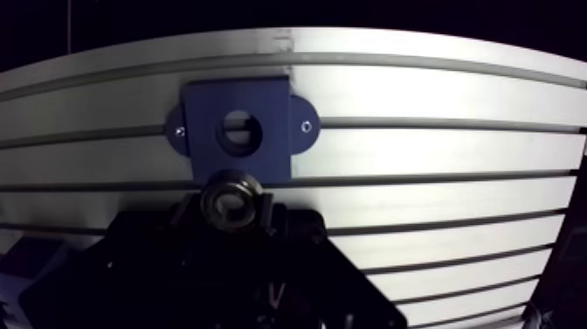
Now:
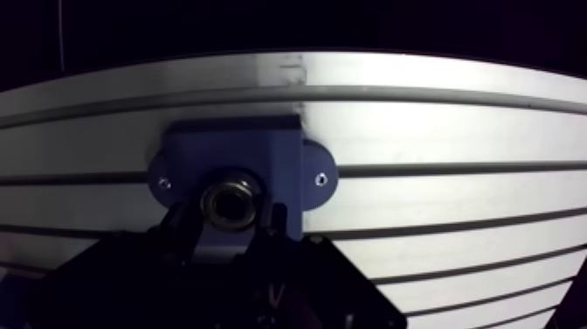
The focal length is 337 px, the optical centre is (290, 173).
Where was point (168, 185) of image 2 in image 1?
[182, 134]
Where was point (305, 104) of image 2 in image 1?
[293, 67]
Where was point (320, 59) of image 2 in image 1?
[304, 32]
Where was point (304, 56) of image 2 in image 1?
[292, 30]
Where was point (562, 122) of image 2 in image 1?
[518, 86]
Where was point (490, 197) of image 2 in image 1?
[456, 152]
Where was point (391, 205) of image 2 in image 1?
[367, 154]
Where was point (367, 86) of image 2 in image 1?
[342, 53]
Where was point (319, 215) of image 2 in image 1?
[305, 161]
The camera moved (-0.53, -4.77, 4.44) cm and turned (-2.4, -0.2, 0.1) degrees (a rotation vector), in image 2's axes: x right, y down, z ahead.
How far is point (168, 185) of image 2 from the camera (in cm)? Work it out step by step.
Same point in image 1: (182, 134)
Lens distortion: too large to triangulate
Depth ≈ 20.0 cm
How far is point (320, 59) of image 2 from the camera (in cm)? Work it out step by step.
Same point in image 1: (304, 32)
Lens distortion: too large to triangulate
Depth ≈ 17.6 cm
